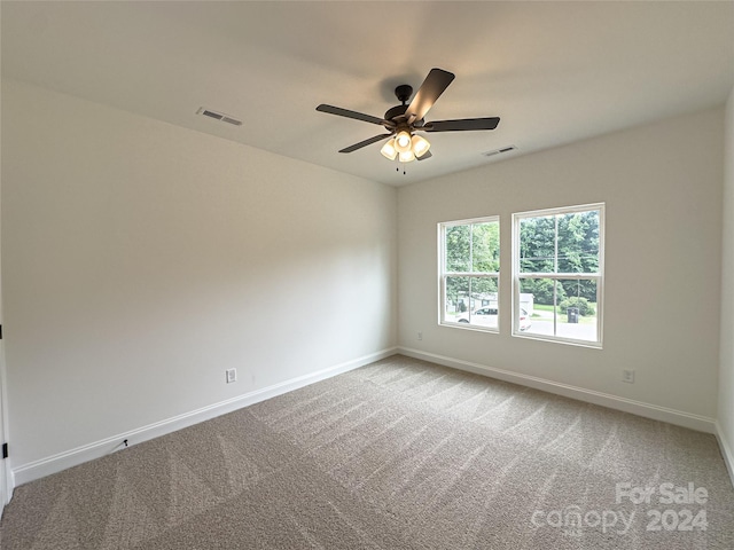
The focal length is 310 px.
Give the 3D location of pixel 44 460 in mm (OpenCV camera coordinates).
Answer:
(-2238, 1284, 2148)

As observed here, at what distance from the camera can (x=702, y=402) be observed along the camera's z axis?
261cm

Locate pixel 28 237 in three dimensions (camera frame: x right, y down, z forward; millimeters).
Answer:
(-2298, -253, 2102)

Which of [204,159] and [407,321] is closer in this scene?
[204,159]

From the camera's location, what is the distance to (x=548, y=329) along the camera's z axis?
353 cm

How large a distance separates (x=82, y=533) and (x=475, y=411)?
291 centimetres

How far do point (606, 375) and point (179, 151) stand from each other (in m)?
4.56

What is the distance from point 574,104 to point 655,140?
99 cm

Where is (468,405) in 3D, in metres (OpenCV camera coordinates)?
(1.03, 1.32, 3.15)

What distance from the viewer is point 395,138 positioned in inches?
86.8

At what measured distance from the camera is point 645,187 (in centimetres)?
283

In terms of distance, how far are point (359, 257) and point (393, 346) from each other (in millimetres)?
1598

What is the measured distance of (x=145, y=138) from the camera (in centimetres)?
256

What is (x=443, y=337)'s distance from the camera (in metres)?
4.40

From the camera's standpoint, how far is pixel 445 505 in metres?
1.84

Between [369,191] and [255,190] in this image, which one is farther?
[369,191]

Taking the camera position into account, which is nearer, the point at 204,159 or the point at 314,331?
the point at 204,159

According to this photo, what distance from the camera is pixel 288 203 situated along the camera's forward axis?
3.56 m

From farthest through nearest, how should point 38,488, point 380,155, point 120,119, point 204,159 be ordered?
1. point 380,155
2. point 204,159
3. point 120,119
4. point 38,488

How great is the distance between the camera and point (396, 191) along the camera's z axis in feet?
16.1

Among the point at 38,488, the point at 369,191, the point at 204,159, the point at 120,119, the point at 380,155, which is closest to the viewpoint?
the point at 38,488

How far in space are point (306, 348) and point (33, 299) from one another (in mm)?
2352

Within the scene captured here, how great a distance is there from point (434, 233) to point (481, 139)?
5.18 feet
